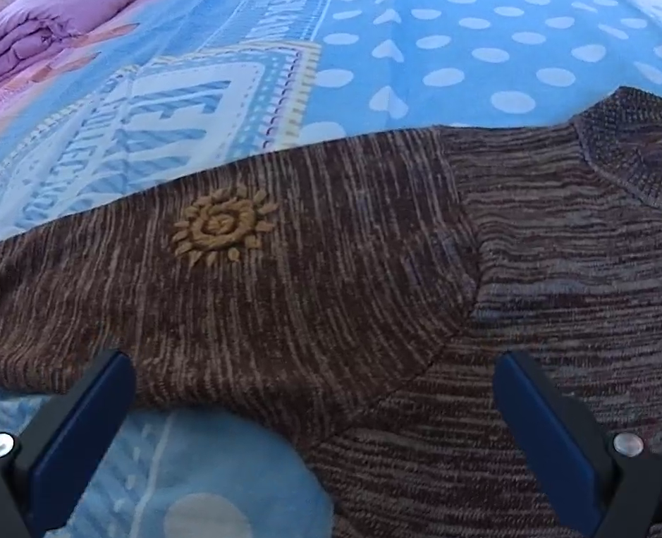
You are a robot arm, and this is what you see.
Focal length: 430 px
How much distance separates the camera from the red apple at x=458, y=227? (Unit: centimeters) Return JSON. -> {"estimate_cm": null}
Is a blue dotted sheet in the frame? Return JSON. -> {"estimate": true}
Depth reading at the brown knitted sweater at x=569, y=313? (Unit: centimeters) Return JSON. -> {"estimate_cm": 14.4}
